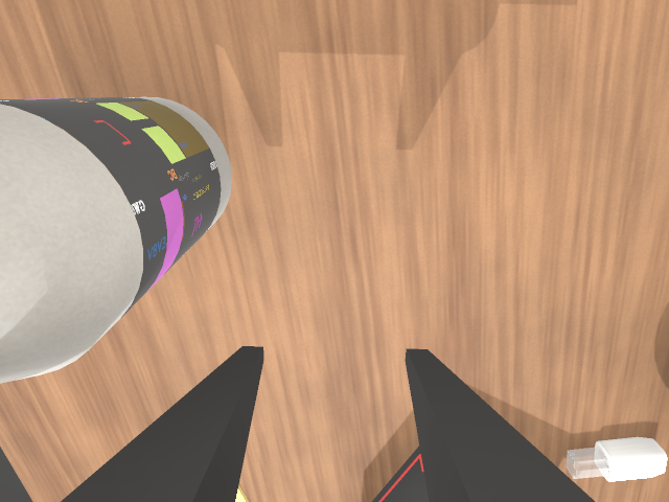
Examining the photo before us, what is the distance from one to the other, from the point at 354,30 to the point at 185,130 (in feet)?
0.21

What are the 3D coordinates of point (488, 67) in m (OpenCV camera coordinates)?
(0.052, -0.062, 0.134)

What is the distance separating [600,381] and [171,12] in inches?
9.03

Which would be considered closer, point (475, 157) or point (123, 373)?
point (475, 157)

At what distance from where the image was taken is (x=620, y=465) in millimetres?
183

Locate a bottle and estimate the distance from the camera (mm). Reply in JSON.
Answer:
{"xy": [95, 215], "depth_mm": 69}

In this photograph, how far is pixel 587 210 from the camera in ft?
0.50

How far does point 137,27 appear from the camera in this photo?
5.18 inches

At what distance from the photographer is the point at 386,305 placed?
16.9 centimetres

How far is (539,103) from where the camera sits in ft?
0.45

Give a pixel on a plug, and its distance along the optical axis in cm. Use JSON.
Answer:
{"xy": [618, 459], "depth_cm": 18.3}

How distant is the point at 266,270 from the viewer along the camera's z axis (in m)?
0.16

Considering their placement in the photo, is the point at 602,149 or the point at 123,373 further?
the point at 123,373

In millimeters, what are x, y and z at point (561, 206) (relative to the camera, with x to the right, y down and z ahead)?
(87, -17, 151)

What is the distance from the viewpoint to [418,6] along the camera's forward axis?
0.13 metres

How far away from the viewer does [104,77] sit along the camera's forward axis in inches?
5.42

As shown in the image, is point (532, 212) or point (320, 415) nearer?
point (532, 212)

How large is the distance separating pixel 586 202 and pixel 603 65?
4.8cm

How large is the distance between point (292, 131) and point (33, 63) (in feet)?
0.30
